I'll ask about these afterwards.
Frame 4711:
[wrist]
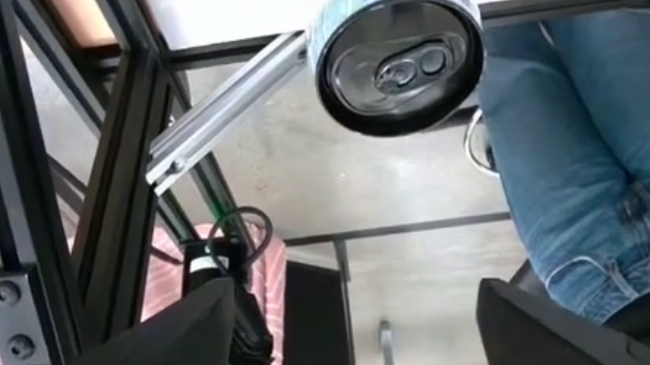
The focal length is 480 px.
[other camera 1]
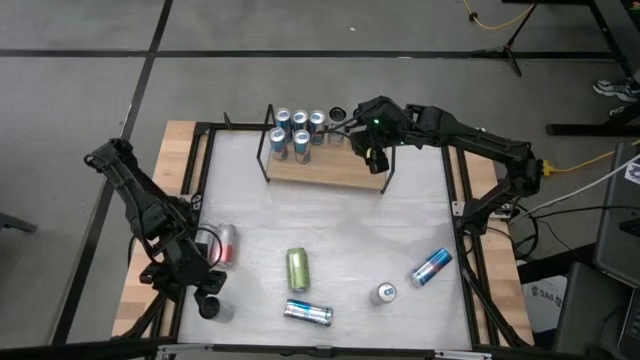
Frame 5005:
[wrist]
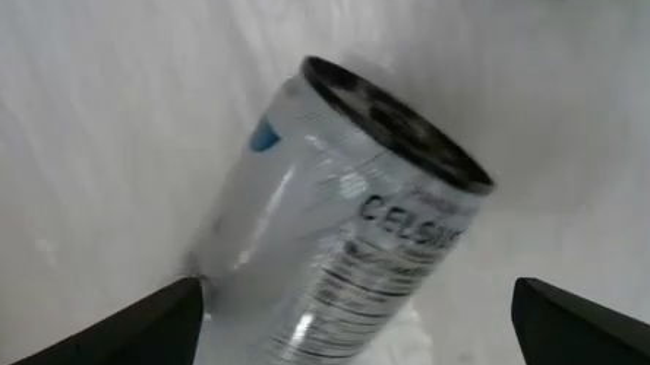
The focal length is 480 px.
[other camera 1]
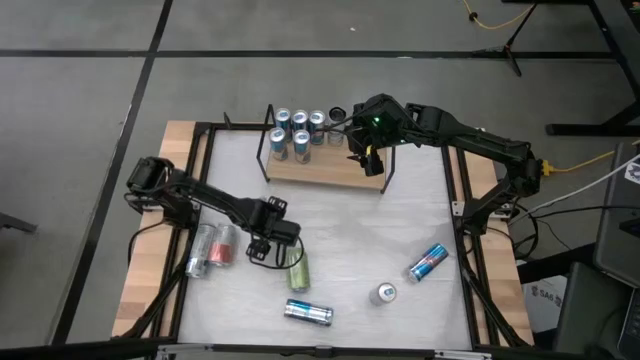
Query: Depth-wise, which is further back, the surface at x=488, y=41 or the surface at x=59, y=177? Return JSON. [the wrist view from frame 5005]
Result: {"answer": "surface at x=59, y=177"}
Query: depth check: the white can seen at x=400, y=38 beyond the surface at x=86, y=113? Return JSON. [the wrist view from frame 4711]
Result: {"answer": false}
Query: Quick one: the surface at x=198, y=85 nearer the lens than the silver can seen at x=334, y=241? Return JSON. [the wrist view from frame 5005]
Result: {"answer": false}
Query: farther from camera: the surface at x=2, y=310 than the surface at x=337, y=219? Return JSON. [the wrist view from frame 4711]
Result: {"answer": false}
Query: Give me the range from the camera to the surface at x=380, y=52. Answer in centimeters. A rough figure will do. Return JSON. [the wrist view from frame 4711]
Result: {"answer_cm": 16}
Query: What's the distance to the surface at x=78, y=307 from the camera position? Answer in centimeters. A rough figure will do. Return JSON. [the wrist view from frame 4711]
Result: {"answer_cm": 20}
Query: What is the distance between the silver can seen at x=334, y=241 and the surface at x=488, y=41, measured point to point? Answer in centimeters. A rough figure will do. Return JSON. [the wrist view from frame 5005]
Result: {"answer_cm": 8}
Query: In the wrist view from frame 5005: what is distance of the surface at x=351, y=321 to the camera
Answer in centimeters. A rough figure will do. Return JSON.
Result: {"answer_cm": 10}
